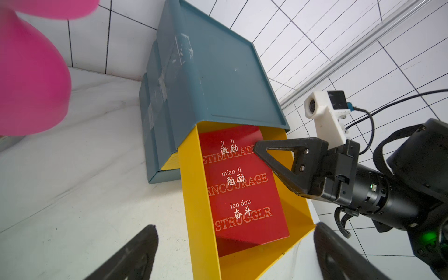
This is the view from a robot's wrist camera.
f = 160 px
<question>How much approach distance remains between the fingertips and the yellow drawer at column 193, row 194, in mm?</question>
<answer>63 millimeters.</answer>
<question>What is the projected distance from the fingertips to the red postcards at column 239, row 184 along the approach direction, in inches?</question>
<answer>3.6 inches.</answer>
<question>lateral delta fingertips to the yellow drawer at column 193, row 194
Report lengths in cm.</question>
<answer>Left: 3.9 centimeters.</answer>
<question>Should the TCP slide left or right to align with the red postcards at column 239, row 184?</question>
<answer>Right.</answer>
